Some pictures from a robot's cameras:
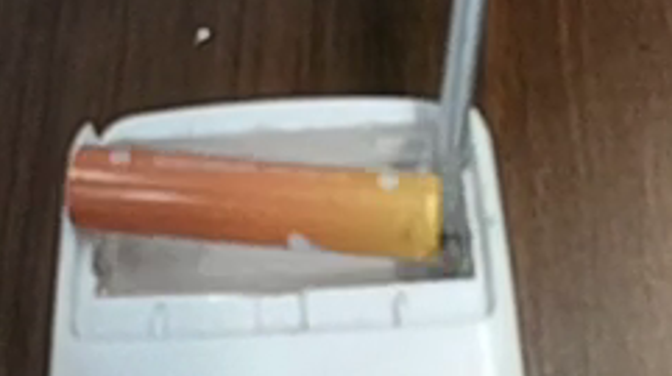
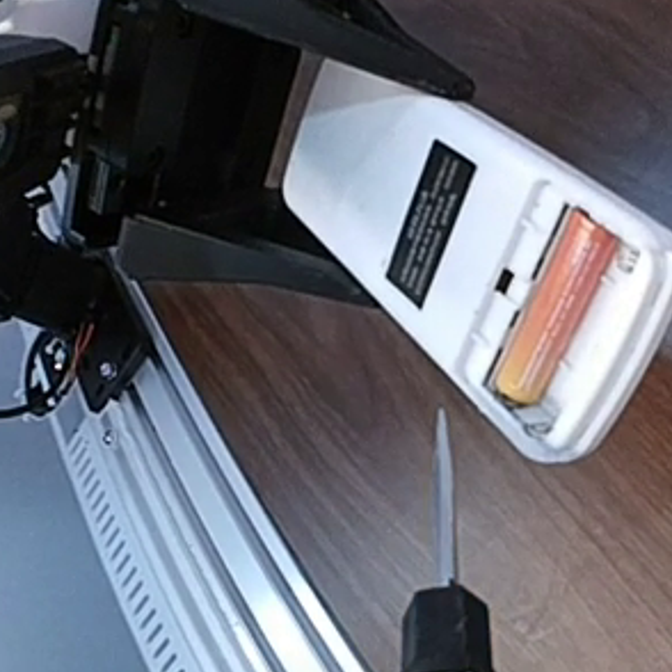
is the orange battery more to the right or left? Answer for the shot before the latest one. left
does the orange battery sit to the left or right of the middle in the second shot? right
